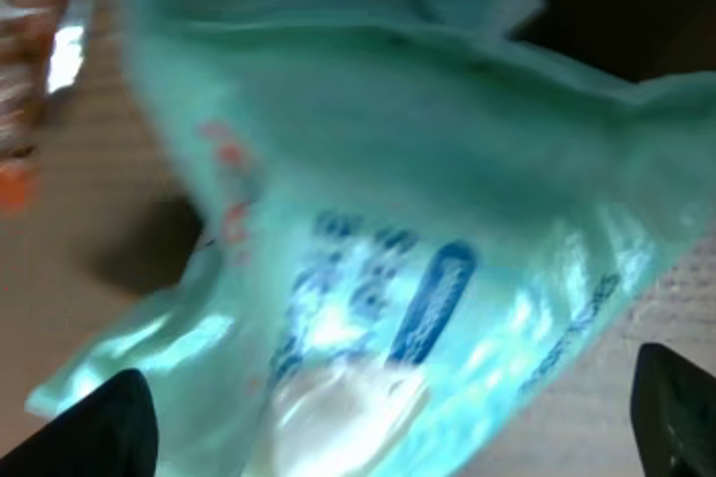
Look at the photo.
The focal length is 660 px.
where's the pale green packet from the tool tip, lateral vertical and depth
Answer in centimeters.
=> 1.0 right / 3.7 up / 0.2 back
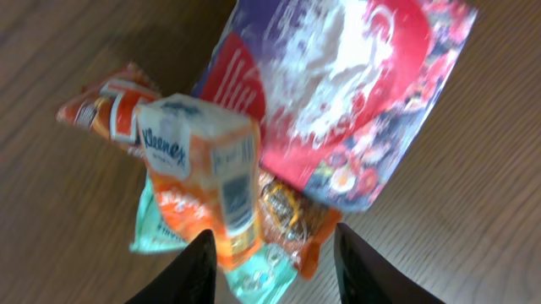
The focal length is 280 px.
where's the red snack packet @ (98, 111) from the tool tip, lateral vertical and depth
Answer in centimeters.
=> 8.5 left / 3.3 up / 5.9 forward
